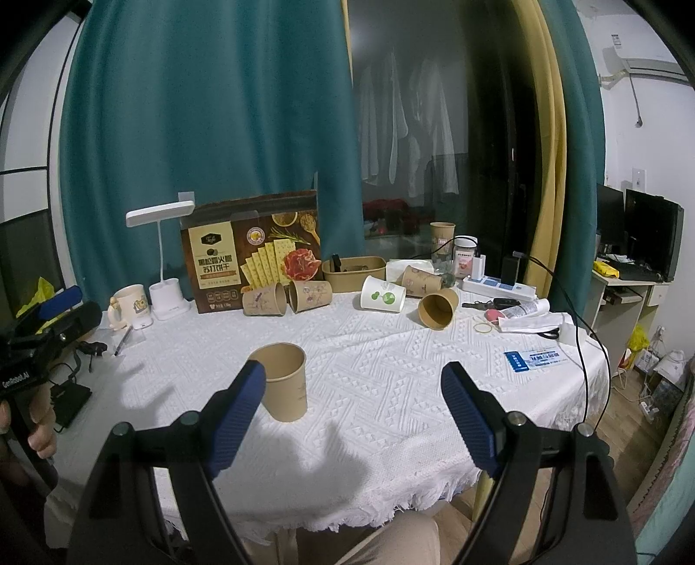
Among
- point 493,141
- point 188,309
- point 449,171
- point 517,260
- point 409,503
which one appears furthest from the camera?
point 449,171

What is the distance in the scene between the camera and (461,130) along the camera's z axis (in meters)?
1.147

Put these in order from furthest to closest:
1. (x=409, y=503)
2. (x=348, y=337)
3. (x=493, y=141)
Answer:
(x=493, y=141)
(x=348, y=337)
(x=409, y=503)

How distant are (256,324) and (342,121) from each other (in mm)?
516

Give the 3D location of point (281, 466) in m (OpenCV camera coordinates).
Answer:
(-0.078, 0.197, 0.245)

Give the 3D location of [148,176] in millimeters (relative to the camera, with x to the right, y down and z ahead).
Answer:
(-551, -311, 518)

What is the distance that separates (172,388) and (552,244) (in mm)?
1244

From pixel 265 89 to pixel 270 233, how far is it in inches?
16.06

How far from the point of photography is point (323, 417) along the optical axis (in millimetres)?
317

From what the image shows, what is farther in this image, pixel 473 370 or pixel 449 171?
pixel 449 171

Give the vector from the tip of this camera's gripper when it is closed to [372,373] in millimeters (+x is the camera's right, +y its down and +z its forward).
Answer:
(31, 90, 265)

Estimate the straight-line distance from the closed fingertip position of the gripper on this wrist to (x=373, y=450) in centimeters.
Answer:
20.1

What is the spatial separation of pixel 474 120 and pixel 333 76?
0.920m

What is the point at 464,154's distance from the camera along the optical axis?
1183 mm

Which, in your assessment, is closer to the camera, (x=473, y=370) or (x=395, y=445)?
(x=395, y=445)

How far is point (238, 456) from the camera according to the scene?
0.830 ft

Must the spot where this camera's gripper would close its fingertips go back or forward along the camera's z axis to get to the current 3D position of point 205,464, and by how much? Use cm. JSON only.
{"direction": "back", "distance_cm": 7.4}

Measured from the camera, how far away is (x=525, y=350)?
0.393 metres

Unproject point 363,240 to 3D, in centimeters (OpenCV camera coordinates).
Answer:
(3.5, -14.3, 74.5)

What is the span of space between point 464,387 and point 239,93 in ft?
2.505

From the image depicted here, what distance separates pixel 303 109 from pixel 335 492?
0.755 meters

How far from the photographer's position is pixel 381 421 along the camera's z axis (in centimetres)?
30.7

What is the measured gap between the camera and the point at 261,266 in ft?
1.951

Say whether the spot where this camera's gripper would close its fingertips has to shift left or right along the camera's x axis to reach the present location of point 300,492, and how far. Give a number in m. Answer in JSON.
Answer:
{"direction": "left", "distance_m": 0.054}

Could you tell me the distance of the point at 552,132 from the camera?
63.2 cm

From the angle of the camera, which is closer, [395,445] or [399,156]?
[395,445]

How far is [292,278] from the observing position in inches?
24.54
